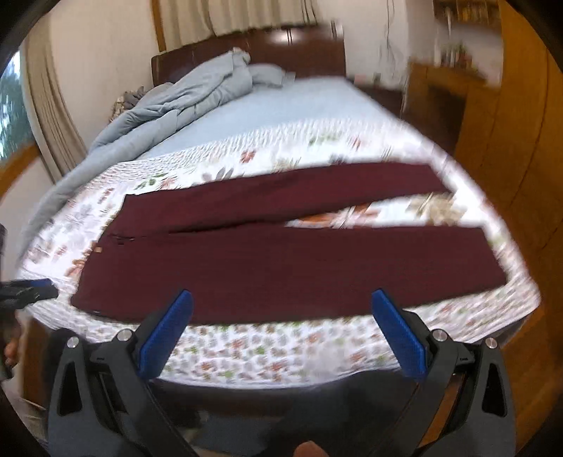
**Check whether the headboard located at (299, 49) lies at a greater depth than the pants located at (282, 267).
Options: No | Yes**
Yes

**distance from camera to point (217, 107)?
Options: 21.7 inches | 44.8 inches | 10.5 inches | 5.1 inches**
44.8 inches

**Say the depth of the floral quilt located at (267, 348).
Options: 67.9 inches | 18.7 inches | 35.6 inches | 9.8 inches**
9.8 inches

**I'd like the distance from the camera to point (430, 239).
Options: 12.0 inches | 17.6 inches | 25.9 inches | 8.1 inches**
12.0 inches

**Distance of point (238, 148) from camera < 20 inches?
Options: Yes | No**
No

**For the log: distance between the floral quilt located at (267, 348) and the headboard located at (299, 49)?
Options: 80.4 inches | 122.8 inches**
80.4 inches

